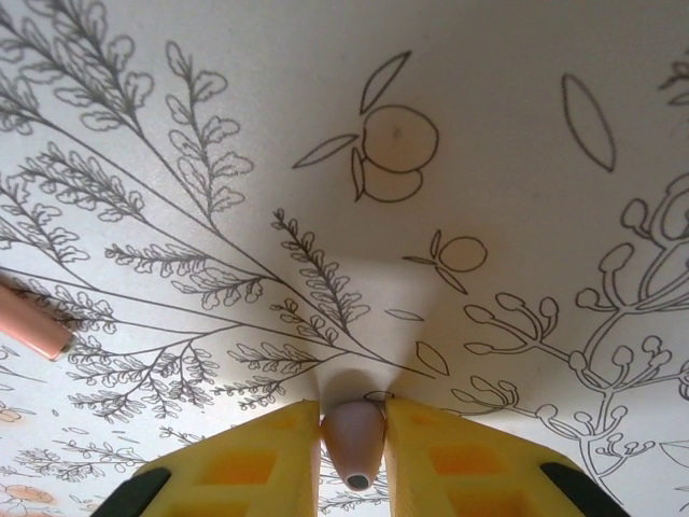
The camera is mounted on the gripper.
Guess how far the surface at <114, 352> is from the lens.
about 8.9cm

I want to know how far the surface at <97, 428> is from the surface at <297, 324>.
about 7.9cm

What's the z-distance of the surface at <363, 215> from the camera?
about 5.9cm

